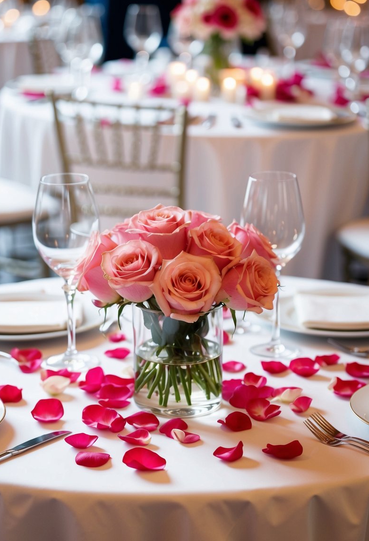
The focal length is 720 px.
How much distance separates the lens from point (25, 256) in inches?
163

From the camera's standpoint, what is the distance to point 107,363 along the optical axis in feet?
3.98

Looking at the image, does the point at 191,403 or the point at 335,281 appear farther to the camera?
the point at 335,281

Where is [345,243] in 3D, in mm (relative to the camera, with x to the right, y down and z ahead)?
(635, -105, 2840)

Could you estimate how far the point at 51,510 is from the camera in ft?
2.79

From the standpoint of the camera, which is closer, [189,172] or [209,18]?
[189,172]

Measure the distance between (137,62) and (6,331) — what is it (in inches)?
110

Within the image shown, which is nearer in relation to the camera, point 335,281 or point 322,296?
point 322,296

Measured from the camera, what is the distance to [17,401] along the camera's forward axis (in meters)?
1.07

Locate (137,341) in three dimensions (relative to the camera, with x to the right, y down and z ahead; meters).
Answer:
(-0.07, 0.10, 1.05)

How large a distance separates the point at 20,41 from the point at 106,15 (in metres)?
1.40

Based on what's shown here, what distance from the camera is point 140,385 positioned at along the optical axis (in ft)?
3.42

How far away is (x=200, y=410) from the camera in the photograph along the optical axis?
104 cm

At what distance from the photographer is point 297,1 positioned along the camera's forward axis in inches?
237

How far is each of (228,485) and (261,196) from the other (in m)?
0.54

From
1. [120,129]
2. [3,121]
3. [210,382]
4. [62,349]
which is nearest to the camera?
[210,382]

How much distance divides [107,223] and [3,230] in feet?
6.15

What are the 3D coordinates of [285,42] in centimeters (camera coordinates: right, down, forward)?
(60, -137, 432)

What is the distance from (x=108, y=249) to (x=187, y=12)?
2.69 m

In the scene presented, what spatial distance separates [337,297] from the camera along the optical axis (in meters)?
1.45

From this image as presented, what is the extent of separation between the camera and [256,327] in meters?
1.38

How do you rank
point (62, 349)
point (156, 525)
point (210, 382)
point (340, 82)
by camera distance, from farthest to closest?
point (340, 82), point (62, 349), point (210, 382), point (156, 525)

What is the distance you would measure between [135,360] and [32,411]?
0.53ft
